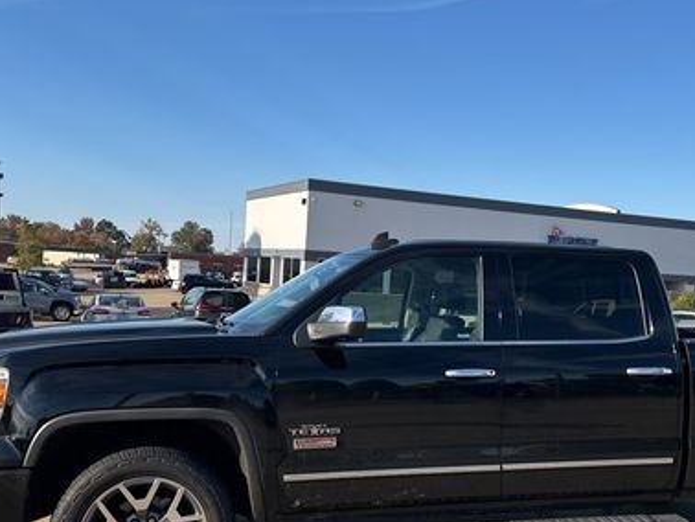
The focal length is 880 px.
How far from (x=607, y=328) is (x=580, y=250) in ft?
1.58

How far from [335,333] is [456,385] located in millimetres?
710

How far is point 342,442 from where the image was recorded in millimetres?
4337

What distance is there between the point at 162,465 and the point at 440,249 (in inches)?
72.1

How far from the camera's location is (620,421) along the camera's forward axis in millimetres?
4620

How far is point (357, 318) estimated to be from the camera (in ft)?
13.8

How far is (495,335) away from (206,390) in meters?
1.53

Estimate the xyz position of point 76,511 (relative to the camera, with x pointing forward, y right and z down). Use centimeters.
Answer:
(419, -125, 117)

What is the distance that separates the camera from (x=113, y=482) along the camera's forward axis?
13.9ft

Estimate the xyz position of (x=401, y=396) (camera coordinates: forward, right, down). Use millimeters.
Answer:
(4398, 274, 683)

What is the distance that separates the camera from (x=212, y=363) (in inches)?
170

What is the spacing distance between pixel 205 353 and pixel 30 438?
33.9 inches

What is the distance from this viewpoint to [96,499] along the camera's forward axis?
166 inches

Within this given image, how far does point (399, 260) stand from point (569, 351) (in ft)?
3.45

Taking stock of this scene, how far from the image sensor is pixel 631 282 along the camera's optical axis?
499cm

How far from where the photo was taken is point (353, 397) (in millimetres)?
4358

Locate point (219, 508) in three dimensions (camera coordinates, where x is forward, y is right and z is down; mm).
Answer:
(4273, -611, 1193)

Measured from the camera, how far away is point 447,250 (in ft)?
15.9
